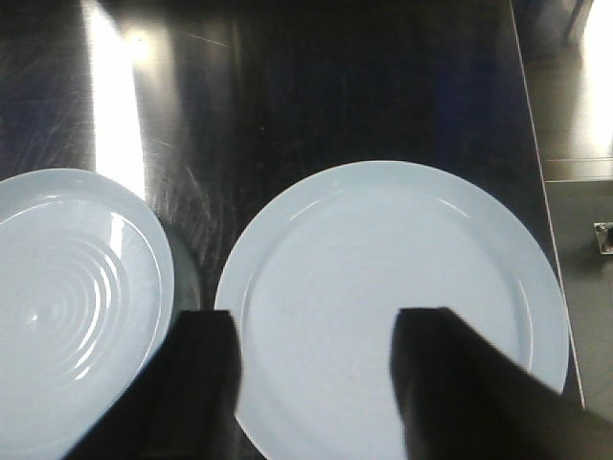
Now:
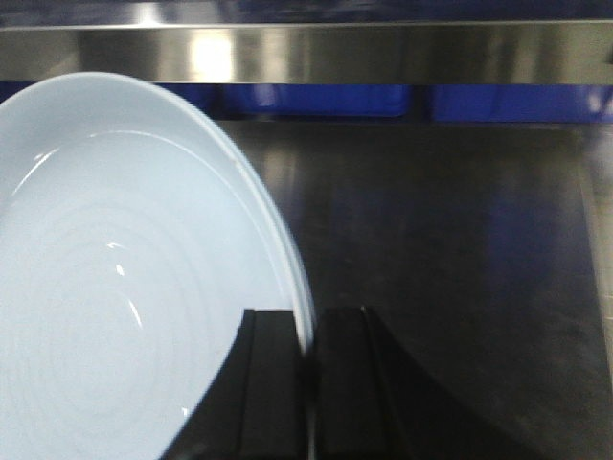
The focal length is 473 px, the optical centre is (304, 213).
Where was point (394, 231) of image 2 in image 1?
[306, 91]
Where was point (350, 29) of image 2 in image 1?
out of view
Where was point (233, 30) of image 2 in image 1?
out of view
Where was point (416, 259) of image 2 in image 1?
[330, 117]
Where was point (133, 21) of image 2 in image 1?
out of view
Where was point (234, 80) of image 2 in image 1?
out of view
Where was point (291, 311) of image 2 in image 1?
on the gripper
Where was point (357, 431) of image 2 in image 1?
on the gripper
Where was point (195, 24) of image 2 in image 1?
out of view
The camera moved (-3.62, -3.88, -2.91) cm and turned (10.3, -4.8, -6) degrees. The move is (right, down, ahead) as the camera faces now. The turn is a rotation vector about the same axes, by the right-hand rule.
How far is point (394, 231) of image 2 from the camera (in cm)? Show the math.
In image 1: (306, 91)
Lens distortion: small
Corrected for the turn = (306, 91) rotated by (-10.3, 4.8, 6) degrees = (353, 181)
Disparity in y = 181 - 231 = -50 px
Pixels from centre = 181 - 213 = -32 px
Depth = (focal length * move down - pixels from centre * move ahead) / disparity = (473 * (-3.88) - (-32) * (-2.91)) / (-50) = (-1835.24 - 93.12) / (-50) = -1928.36 / (-50) = 38.6 cm
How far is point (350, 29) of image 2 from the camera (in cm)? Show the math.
In image 1: out of view, so can't triangulate
Depth by eye ≈ 38.2 cm
